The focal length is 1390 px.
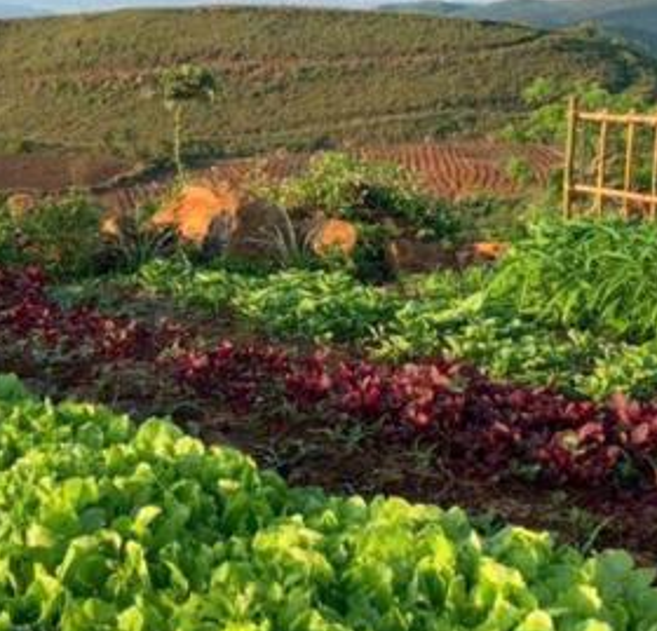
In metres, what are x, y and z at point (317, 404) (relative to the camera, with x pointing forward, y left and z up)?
(5.12, 0.04, -0.33)

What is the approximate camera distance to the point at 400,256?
9.54 m

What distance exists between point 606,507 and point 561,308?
276cm

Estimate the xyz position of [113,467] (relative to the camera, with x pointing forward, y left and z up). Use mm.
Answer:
(3402, 527, -374)

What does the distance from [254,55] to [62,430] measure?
42.1 metres

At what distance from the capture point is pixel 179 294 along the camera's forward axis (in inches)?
314

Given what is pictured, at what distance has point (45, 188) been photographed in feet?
59.5

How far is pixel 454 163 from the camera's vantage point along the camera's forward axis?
20832 mm

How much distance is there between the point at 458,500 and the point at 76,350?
99.3 inches

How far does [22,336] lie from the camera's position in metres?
6.65

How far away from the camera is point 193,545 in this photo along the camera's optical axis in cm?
298

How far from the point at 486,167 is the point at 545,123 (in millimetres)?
3631

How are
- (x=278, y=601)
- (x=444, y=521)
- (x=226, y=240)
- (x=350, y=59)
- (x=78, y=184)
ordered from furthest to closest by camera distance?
(x=350, y=59)
(x=78, y=184)
(x=226, y=240)
(x=444, y=521)
(x=278, y=601)

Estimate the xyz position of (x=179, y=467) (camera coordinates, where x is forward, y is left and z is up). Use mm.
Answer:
(3444, 370, -378)

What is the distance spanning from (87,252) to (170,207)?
4.99ft

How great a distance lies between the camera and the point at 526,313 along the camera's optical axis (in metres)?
7.03

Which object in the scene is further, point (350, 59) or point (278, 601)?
point (350, 59)

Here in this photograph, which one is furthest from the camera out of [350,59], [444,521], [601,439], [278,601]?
[350,59]

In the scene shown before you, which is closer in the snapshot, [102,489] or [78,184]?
[102,489]

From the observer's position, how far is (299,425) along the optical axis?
5.02 metres

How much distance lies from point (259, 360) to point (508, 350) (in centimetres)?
109

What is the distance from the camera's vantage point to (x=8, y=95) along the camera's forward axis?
1590 inches
